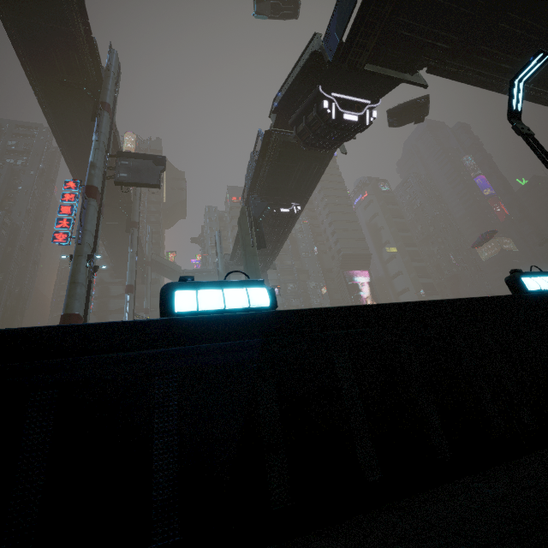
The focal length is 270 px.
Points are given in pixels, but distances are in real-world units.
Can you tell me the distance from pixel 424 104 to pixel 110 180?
113 feet

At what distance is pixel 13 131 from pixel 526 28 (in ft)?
317

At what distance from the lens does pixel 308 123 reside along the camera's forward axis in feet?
51.2

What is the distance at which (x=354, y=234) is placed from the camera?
7531 cm

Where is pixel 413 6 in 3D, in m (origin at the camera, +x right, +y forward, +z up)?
(5.48, 10.79, 10.54)

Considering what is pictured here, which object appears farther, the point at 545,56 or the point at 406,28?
the point at 406,28

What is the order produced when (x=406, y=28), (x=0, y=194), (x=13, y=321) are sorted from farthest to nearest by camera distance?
(x=0, y=194) → (x=13, y=321) → (x=406, y=28)

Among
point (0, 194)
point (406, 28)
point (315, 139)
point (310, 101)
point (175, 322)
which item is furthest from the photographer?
point (0, 194)

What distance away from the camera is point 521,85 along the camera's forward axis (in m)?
6.41

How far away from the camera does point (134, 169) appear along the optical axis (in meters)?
21.6

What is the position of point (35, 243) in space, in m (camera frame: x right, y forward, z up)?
(-54.56, 62.69, 6.95)

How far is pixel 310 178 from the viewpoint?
22422 mm

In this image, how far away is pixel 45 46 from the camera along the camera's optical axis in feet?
70.7

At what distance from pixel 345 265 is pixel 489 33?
201 feet

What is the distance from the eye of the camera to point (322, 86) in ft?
45.3

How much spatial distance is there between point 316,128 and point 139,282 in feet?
175

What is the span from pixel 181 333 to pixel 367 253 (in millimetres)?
75446

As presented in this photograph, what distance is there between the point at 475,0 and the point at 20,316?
78.5 m

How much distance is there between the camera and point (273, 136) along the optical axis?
18.9 meters

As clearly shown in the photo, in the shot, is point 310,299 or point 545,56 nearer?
point 545,56

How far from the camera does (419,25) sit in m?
11.4

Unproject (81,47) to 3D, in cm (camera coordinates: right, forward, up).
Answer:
(-1541, 2197, 1816)

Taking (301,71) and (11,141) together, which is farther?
(11,141)
